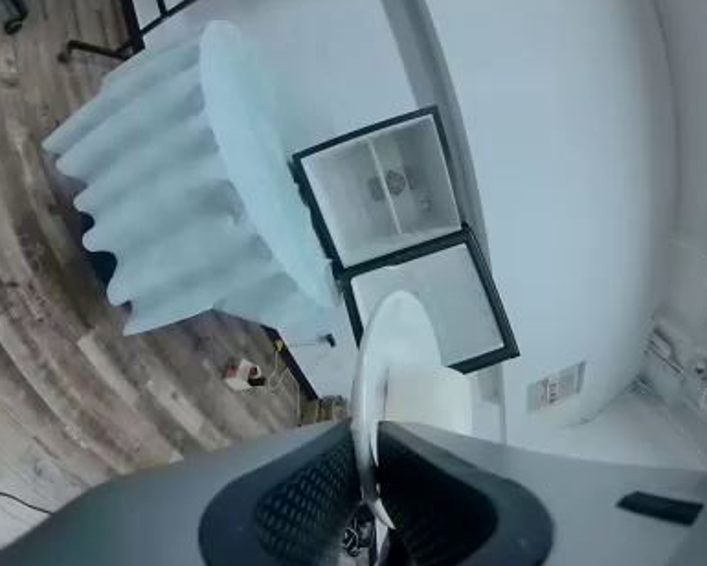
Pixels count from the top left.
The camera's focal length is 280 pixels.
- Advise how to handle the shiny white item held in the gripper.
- Grip it gently but securely.
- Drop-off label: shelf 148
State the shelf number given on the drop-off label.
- Shelf 148
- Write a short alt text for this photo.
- A gripper holds a shiny white object in a room with a cloth-covered table and an open, dark-framed compartment.
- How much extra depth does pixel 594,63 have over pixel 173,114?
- 0.509 metres
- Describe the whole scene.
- A gripper with dark, textured fingers holds a shiny white object in a room with pale walls. Beyond it are a table draped in a light blue cloth and an open, dark-framed compartment with a white interior. The floor has a wood-plank look, with a few cables and a small white and red item lying on it.
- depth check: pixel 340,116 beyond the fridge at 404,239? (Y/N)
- Y
